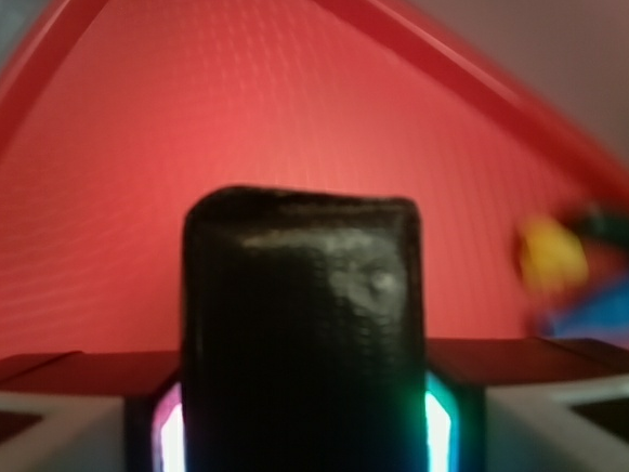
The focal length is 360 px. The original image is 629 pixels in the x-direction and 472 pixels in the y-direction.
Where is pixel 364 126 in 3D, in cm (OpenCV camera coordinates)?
(2.8, -6.2, 20.5)

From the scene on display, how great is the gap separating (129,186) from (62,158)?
0.039 metres

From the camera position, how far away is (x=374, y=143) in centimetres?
20.6

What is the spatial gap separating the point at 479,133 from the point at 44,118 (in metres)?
0.246

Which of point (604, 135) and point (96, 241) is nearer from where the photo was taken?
point (96, 241)

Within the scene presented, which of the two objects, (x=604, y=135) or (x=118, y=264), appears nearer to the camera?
(x=118, y=264)

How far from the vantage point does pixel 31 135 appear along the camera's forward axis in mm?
173

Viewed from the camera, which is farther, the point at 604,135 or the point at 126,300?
the point at 604,135

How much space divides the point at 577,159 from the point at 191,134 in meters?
0.235

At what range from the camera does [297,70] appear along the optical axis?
0.656ft

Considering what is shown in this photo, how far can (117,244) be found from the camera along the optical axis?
17.9 cm

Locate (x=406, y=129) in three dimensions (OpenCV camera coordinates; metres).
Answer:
(0.053, -0.062, 0.209)

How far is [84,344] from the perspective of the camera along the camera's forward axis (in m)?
0.173

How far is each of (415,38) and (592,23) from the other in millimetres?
149

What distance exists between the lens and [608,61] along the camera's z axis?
24.0 centimetres

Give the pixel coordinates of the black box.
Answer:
(301,305)

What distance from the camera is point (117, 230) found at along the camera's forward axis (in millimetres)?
179

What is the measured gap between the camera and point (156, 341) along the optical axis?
0.590 ft
